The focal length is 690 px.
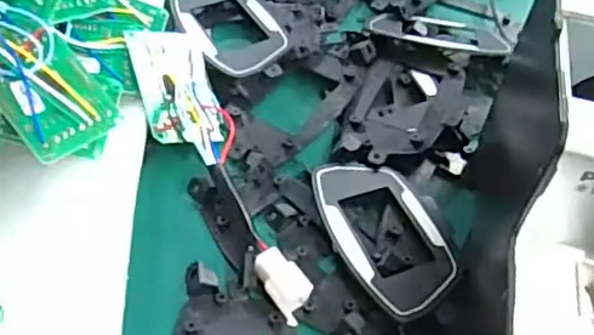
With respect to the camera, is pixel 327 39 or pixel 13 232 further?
pixel 327 39

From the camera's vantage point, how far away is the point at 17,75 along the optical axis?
364mm

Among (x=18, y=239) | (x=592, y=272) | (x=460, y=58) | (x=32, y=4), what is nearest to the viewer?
(x=592, y=272)

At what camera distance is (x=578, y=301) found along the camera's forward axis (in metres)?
0.28

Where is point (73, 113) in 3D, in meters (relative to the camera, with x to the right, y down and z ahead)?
(-0.115, -0.028, 0.370)

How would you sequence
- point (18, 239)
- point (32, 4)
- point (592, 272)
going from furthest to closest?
point (32, 4), point (18, 239), point (592, 272)

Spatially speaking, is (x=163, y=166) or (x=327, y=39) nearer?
(x=163, y=166)

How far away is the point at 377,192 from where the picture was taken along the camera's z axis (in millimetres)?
402

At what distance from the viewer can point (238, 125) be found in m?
0.43

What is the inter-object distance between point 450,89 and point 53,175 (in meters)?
0.24

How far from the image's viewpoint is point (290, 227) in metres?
0.39

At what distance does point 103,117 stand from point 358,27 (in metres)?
0.20

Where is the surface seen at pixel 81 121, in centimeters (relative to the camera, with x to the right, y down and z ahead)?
(-11.1, -2.4, 37.0)

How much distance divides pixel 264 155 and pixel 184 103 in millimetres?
56

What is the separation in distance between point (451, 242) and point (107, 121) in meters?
0.20

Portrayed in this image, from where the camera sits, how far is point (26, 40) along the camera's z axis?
378 mm

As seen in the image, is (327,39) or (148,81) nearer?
(148,81)

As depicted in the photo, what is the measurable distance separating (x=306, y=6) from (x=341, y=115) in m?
0.10

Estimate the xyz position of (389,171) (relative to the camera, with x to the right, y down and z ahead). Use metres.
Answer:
(0.055, 0.002, 0.408)

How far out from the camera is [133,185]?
1.237 ft

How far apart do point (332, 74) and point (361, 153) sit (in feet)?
0.23

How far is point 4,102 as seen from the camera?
35.9 centimetres

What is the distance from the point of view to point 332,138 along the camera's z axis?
0.43 meters
